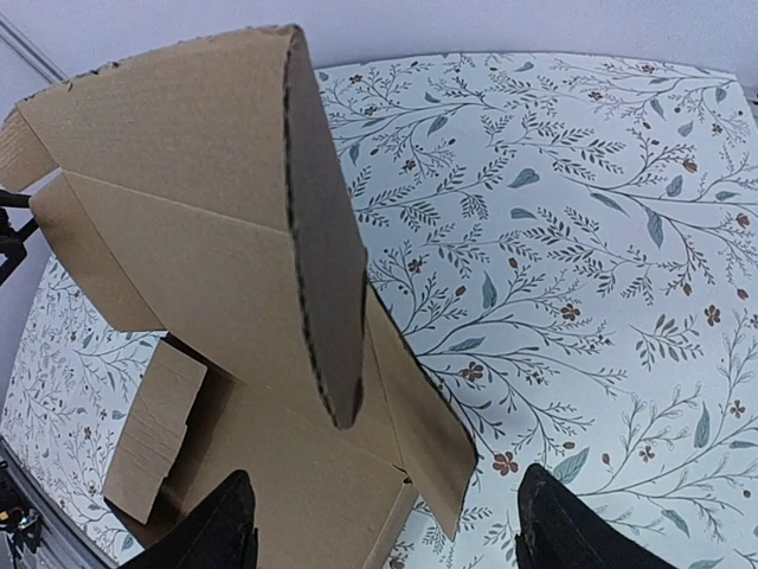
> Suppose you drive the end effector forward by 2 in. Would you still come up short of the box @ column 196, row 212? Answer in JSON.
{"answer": true}
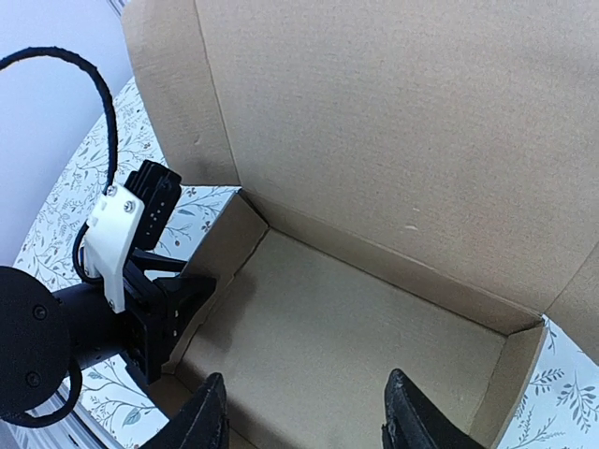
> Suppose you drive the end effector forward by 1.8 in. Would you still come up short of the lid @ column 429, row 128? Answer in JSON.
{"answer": true}
